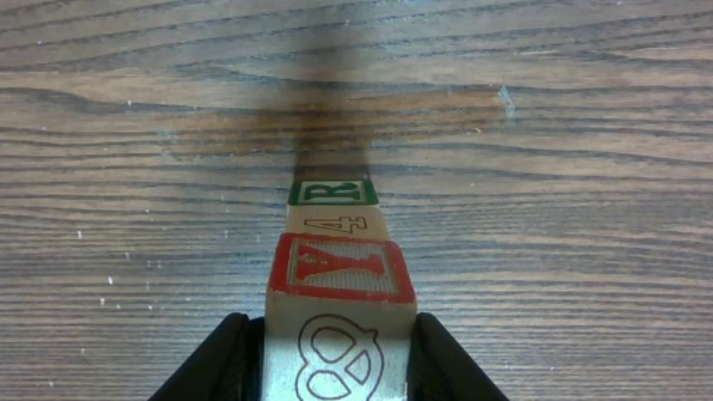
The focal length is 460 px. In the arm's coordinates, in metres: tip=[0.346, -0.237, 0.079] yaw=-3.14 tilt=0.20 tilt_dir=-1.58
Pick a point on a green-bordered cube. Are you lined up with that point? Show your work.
Green-bordered cube: pixel (310, 192)
Where the gripper would land: (315, 340)
Gap right in the picture ≈ -0.003 m
Gap up in the picture ≈ 0.011 m
Picture right, in the arm's axes = (cos(yaw), sin(yaw)) = (cos(-3.14), sin(-3.14)) = (-1.000, -0.002)
Picture up, in the arm's axes = (-sin(yaw), cos(yaw)) = (0.002, -1.000)
Move = gap right · picture right + gap up · picture up = -0.003 · (-1.000, -0.002) + 0.011 · (0.002, -1.000) = (0.003, -0.011) m
Target = tip + move = (0.346, -0.237) + (0.003, -0.011) = (0.349, -0.248) m
Length of the move = √(0.003² + (-0.011)²) = 0.011 m
Lined up (within 0.02 m)? 0.011 < 0.02, so yes
